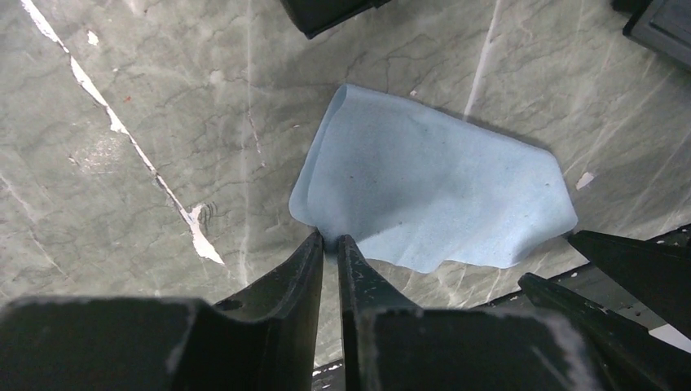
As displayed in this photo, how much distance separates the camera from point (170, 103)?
4.16 inches

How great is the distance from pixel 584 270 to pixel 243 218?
21.0 centimetres

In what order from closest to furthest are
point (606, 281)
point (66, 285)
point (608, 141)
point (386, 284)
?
point (386, 284), point (66, 285), point (608, 141), point (606, 281)

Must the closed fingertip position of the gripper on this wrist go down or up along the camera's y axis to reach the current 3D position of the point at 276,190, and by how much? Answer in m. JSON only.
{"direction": "up", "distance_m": 0.020}

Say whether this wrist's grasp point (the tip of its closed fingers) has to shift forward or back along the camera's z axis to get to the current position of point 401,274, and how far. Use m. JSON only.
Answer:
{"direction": "forward", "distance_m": 0.029}

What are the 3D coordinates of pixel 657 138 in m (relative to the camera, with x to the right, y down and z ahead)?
(0.149, -0.028, 0.165)

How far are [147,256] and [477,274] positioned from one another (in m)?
0.162

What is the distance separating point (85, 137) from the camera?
106 millimetres

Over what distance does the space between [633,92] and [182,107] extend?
176 mm

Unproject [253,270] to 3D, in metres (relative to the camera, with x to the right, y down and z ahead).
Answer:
(-0.040, 0.032, 0.153)

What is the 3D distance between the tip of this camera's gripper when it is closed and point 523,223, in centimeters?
9.6

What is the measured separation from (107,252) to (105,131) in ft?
0.165

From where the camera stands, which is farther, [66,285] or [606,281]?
[606,281]

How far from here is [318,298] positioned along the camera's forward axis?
118 millimetres

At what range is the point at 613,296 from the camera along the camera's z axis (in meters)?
0.244

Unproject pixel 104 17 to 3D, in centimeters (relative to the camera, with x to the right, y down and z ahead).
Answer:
(-6.2, -4.7, 9.0)

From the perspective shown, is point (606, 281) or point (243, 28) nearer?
point (243, 28)

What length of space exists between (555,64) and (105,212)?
0.170 m

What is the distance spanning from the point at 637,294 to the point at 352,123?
0.168m

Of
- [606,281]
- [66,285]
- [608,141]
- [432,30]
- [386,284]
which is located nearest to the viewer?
[386,284]

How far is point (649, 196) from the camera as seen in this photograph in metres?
0.191

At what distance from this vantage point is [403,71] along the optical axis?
117 mm

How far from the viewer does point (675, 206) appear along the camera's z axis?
0.203m

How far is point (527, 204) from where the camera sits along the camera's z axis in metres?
0.164

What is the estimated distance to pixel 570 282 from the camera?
222 mm

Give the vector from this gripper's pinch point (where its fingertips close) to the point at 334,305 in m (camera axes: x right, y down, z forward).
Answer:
(0.001, 0.038, 0.031)

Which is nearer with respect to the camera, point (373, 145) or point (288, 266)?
point (288, 266)
